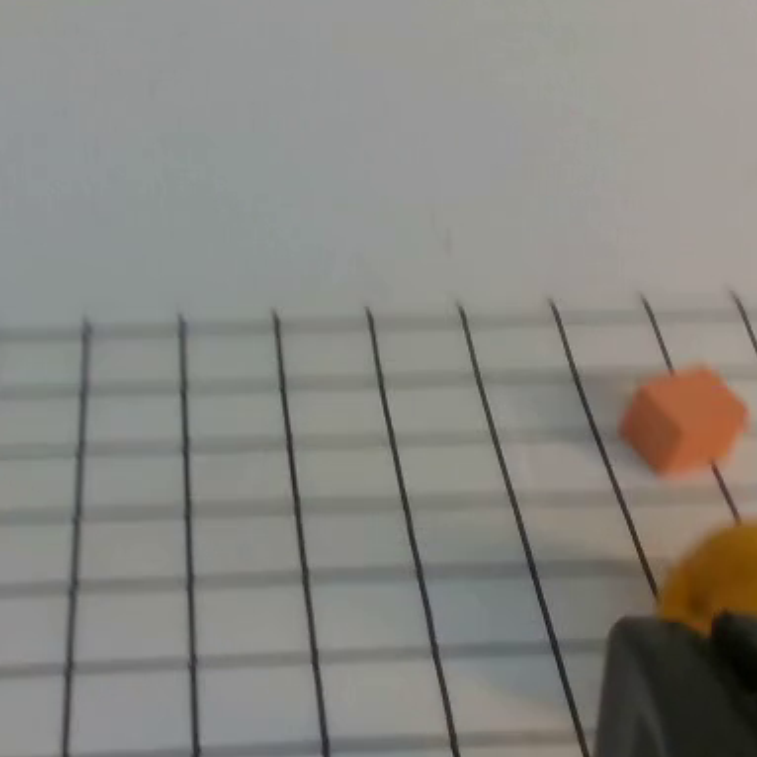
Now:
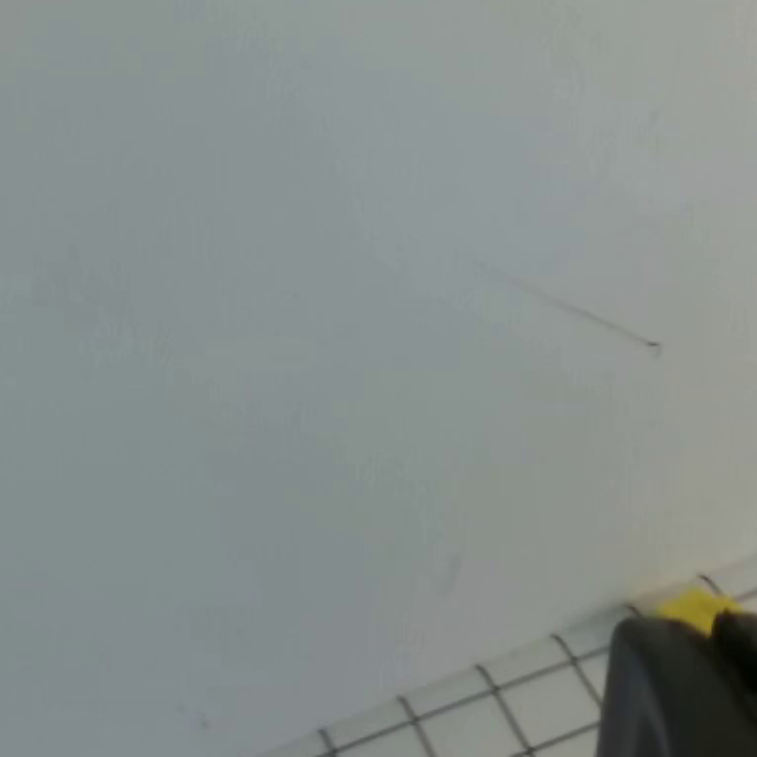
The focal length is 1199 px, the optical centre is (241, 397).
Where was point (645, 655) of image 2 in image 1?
on the gripper
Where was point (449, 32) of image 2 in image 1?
out of view
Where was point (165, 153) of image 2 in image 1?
out of view
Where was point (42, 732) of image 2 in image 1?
[305, 166]
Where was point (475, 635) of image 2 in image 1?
[755, 242]
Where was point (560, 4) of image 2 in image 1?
out of view
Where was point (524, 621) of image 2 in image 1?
out of view
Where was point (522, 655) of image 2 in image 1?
out of view
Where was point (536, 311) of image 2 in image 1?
out of view
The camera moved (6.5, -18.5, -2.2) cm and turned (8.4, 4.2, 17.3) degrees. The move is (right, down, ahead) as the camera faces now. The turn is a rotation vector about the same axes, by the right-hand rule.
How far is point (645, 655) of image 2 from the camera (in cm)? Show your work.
Same point in image 1: it moves with the camera, so can't triangulate
Depth by eye: about 10.5 cm
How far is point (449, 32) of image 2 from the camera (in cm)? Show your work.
Same point in image 1: out of view, so can't triangulate
Depth by eye: about 42.1 cm
